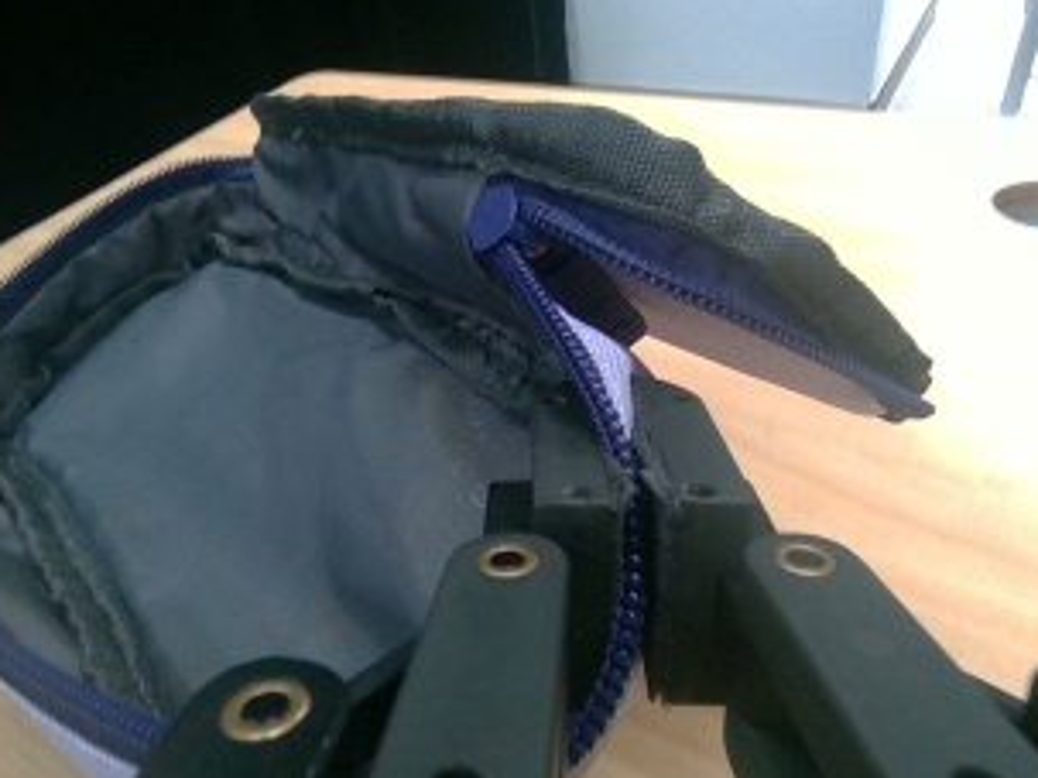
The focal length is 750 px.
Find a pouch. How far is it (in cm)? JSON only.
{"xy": [166, 505], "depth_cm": 18.6}
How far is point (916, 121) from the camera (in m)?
0.415
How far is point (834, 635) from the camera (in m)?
0.060
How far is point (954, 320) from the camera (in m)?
0.289
